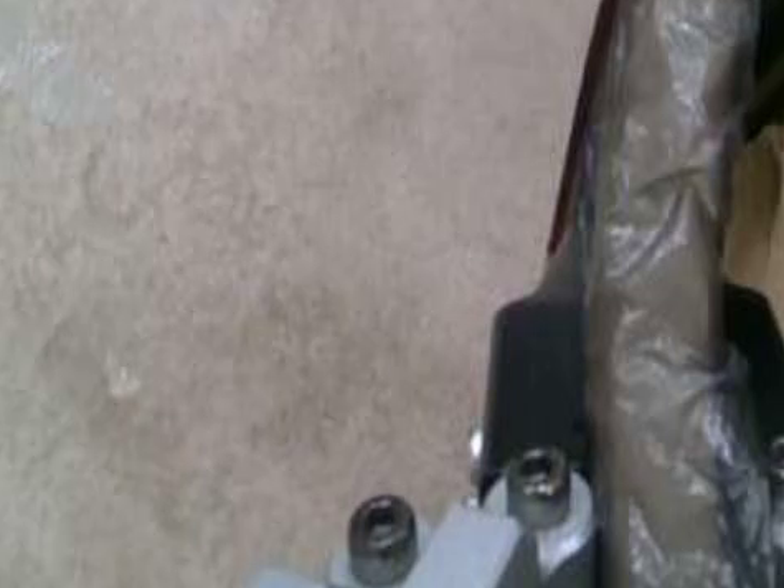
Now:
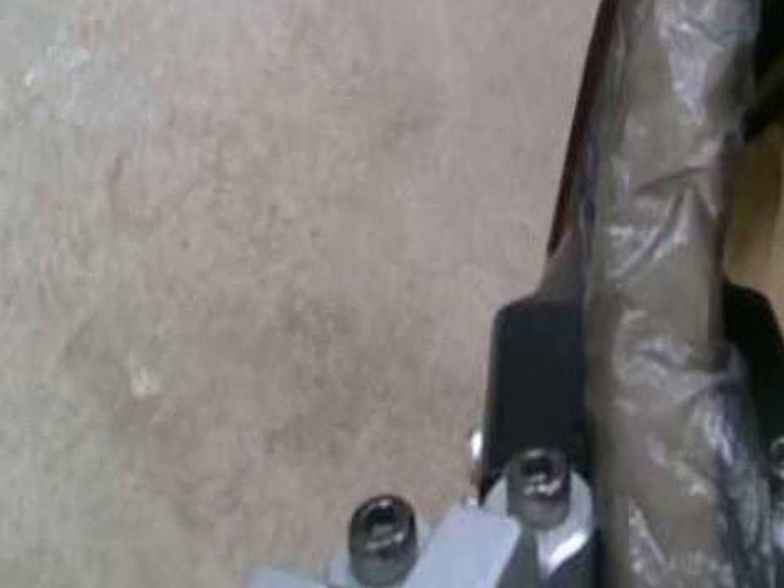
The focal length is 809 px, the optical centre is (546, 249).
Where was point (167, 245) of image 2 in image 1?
[144, 240]
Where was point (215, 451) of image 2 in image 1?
[198, 450]
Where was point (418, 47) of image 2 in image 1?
[399, 22]
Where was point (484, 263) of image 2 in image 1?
[471, 242]
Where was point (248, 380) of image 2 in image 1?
[230, 375]
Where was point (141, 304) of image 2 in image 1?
[118, 302]
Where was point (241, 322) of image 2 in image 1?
[222, 316]
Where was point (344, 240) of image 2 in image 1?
[326, 225]
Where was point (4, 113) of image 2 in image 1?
out of view
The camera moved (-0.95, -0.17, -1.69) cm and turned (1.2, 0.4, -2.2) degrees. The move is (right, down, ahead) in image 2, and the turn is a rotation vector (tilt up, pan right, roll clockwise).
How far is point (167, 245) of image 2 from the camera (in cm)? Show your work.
Same point in image 1: (144, 240)
Lens distortion: small
Without the rotation = (144, 240) rotated by (-1.2, -0.4, 2.2) degrees = (137, 241)
Shift in x = 137 - 167 = -30 px
Pixels from centre = 137 - 546 = -409 px
Depth = (focal length * move right - pixels from centre * move ahead) / shift = (809 * (-0.95) - (-409) * (-1.69)) / (-30) = (-768.55 - 691.21) / (-30) = -1459.76 / (-30) = 48.7 cm
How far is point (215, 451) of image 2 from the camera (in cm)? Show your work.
Same point in image 1: (198, 450)
Lens distortion: small, but non-square pixels can throw off triangulation
Depth: about 43.9 cm
